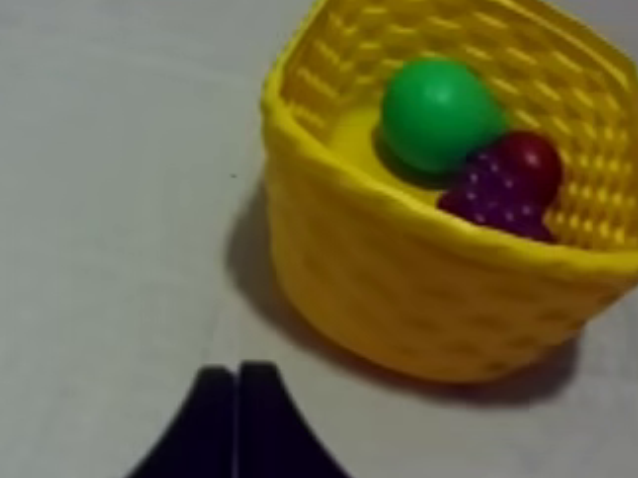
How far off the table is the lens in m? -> about 0.272 m
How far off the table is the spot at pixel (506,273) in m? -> about 0.093 m
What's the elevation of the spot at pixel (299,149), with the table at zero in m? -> about 0.103 m
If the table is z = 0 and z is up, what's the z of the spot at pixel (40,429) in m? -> about 0.000 m
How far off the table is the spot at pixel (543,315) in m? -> about 0.072 m
